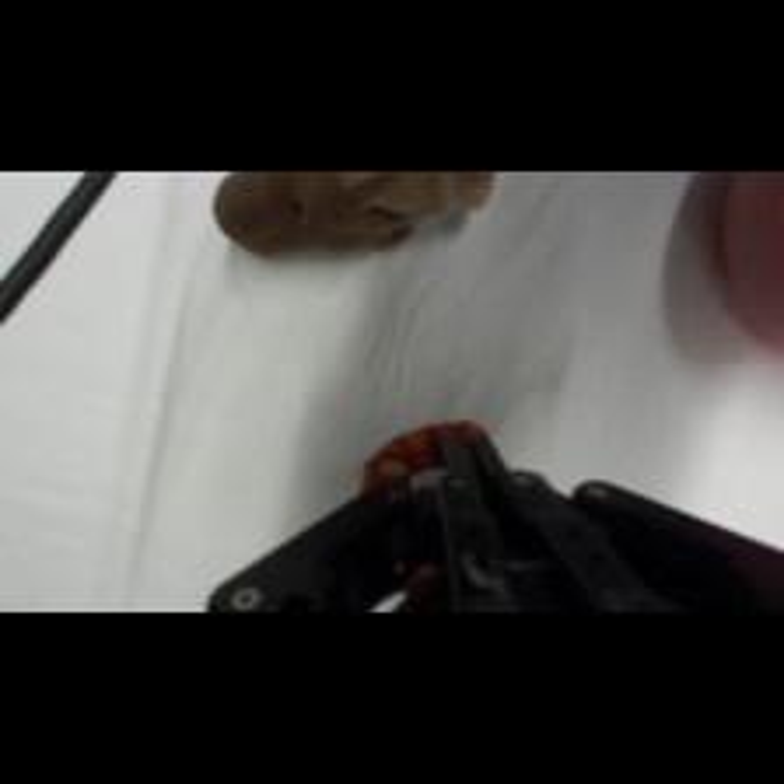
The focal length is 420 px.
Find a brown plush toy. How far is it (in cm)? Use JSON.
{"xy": [351, 208], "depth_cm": 17.0}
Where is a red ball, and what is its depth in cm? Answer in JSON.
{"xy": [418, 460], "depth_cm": 15.4}
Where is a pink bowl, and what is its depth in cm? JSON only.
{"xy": [743, 246], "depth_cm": 20.3}
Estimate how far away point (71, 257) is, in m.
0.21
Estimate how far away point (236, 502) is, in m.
0.24
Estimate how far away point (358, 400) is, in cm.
23.1
